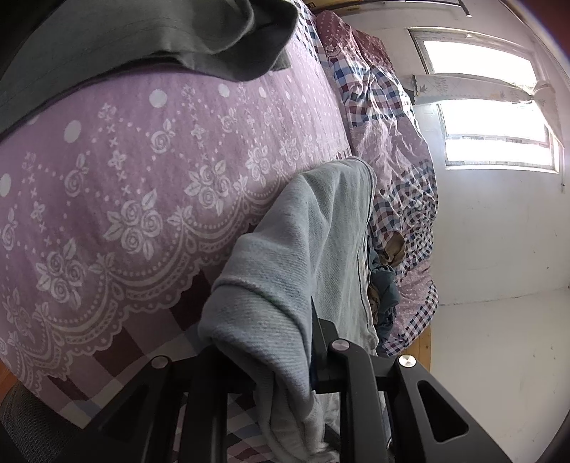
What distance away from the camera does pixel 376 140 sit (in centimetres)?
54.9

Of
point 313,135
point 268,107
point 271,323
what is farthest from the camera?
point 313,135

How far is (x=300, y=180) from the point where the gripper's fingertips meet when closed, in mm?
80

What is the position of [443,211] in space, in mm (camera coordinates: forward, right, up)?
(1151, 1086, 246)

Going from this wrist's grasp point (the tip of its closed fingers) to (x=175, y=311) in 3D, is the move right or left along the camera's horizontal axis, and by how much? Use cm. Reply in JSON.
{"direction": "left", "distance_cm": 4.8}

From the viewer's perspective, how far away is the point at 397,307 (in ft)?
3.101

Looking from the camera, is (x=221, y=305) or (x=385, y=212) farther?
(x=385, y=212)

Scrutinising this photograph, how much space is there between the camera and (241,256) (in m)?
0.085

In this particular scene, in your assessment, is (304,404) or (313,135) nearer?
(304,404)

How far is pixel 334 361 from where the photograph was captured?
77mm

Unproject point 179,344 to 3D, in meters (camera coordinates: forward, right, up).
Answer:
(0.092, -0.050, -0.047)

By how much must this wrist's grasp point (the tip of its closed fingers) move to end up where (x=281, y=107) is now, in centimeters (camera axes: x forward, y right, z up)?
(1.5, 0.1, 14.4)

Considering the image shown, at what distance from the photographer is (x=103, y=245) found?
63mm

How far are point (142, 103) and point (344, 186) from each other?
165 mm

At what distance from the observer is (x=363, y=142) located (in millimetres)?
532

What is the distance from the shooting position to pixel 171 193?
0.083 meters

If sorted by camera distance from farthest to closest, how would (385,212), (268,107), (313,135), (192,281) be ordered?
(385,212) > (313,135) > (268,107) > (192,281)

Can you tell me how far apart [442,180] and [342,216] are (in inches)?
53.94

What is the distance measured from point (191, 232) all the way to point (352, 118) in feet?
1.920

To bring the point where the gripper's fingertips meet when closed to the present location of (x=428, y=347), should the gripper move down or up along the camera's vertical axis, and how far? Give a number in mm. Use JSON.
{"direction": "down", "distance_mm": 684}

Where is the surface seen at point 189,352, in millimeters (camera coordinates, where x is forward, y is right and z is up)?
(97, -47, -54)

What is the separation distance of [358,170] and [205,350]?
0.213 m

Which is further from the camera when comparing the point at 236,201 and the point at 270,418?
the point at 236,201

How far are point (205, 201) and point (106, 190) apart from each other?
0.154 feet

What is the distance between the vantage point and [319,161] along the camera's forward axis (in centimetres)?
21.2

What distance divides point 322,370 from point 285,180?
0.124m

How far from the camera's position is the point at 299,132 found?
169mm
